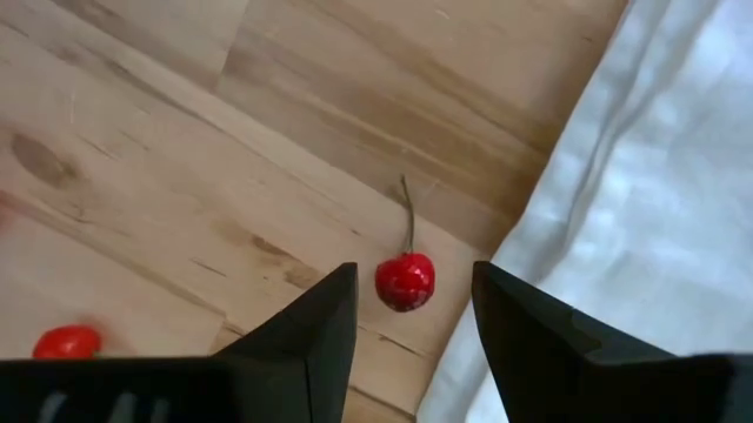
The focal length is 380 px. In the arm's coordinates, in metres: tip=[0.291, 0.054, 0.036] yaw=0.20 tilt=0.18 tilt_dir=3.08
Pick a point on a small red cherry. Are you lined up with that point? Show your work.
Small red cherry: pixel (404, 276)
Going straight down, the gripper lands at: (431, 224)
Error right in the image ≈ -0.008 m
Error up in the image ≈ -0.016 m
Image right, in the arm's axes = (cos(yaw), sin(yaw)) = (cos(0.20), sin(0.20)) = (0.980, 0.199)
Image up, in the arm's axes = (-sin(yaw), cos(yaw)) = (-0.199, 0.980)
Move = error right * image right + error up * image up = -0.008 * (0.980, 0.199) + (-0.016) * (-0.199, 0.980) = (-0.005, -0.017) m
New position = tip + move = (0.291, 0.054) + (-0.005, -0.017) = (0.286, 0.037) m
Distance to move = sqrt((-0.005)^2 + (-0.017)^2) = 0.018 m
Lined up (within 0.02 m)? 0.018 < 0.02, so yes
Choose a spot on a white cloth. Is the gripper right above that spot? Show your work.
White cloth: pixel (628, 241)
Going straight down, the gripper lands at: (431, 224)
Error right in the image ≈ 0.068 m
Error up in the image ≈ 0.003 m
Image right, in the arm's axes = (cos(yaw), sin(yaw)) = (cos(0.20), sin(0.20)) = (0.980, 0.199)
Image up, in the arm's axes = (-sin(yaw), cos(yaw)) = (-0.199, 0.980)
Move = error right * image right + error up * image up = 0.068 * (0.980, 0.199) + 0.003 * (-0.199, 0.980) = (0.066, 0.016) m
New position = tip + move = (0.291, 0.054) + (0.066, 0.016) = (0.357, 0.070) m
Distance to move = sqrt(0.066^2 + 0.016^2) = 0.068 m
Lined up (within 0.02 m)? 0.068 >= 0.02, so no
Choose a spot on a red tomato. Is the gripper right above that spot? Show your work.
Red tomato: pixel (72, 341)
Going straight down, the gripper lands at: (431, 224)
Error right in the image ≈ -0.162 m
Error up in the image ≈ -0.060 m
Image right, in the arm's axes = (cos(yaw), sin(yaw)) = (cos(0.20), sin(0.20)) = (0.980, 0.199)
Image up, in the arm's axes = (-sin(yaw), cos(yaw)) = (-0.199, 0.980)
Move = error right * image right + error up * image up = -0.162 * (0.980, 0.199) + (-0.060) * (-0.199, 0.980) = (-0.147, -0.091) m
New position = tip + move = (0.291, 0.054) + (-0.147, -0.091) = (0.144, -0.037) m
Distance to move = sqrt((-0.147)^2 + (-0.091)^2) = 0.173 m
Lined up (within 0.02 m)? 0.173 >= 0.02, so no
